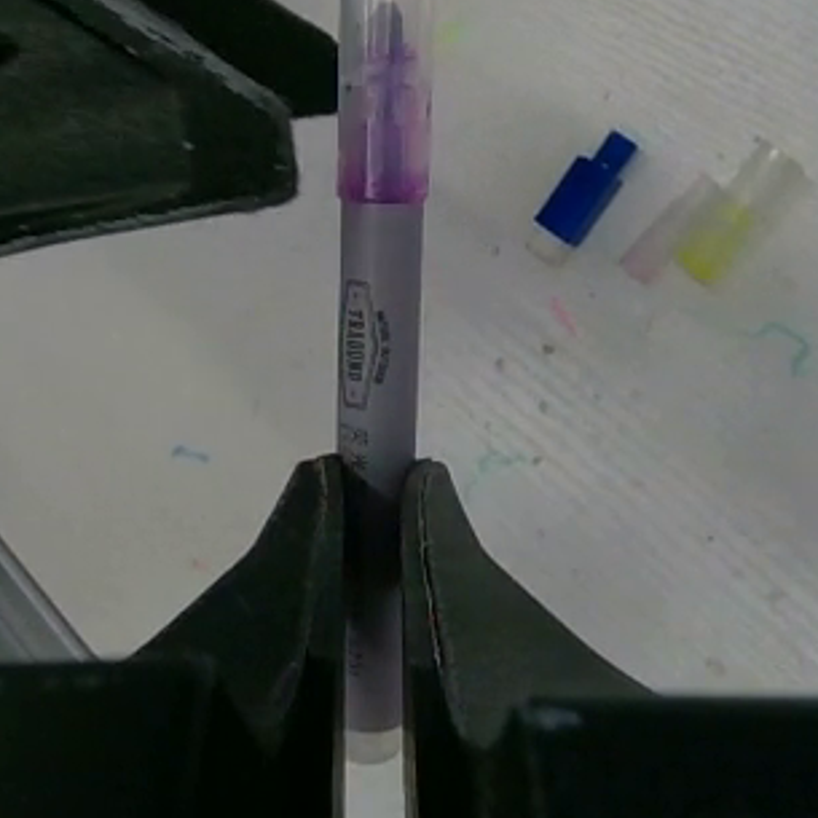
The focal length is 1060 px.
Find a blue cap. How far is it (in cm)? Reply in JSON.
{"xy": [583, 189], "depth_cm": 29.0}
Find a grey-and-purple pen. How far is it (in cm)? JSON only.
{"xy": [382, 277], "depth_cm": 13.5}
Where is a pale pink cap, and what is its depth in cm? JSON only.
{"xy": [671, 234], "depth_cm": 28.8}
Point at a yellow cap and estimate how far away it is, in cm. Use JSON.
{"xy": [733, 213], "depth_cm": 28.1}
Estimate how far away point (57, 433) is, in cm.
39.2
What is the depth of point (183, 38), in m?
0.123
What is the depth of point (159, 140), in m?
0.122
